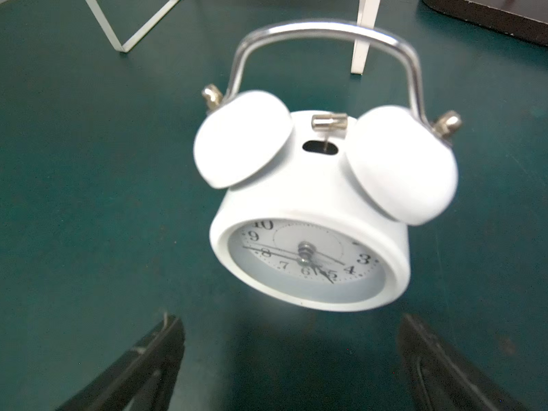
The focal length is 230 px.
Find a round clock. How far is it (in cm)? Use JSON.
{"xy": [331, 180], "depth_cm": 7.5}
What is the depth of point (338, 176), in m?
0.075
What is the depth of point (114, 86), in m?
0.259
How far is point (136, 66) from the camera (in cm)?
27.8
